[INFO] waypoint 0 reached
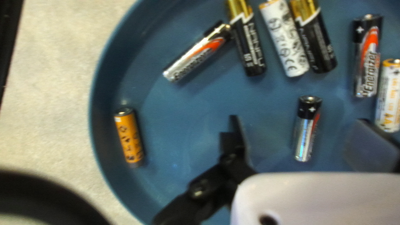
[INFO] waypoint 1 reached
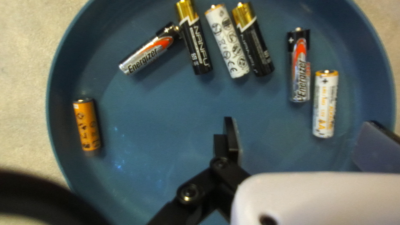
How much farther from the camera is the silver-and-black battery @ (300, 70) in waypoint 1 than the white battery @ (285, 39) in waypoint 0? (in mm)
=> 21 millimeters
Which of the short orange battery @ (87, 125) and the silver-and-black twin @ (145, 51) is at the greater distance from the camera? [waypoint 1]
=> the short orange battery
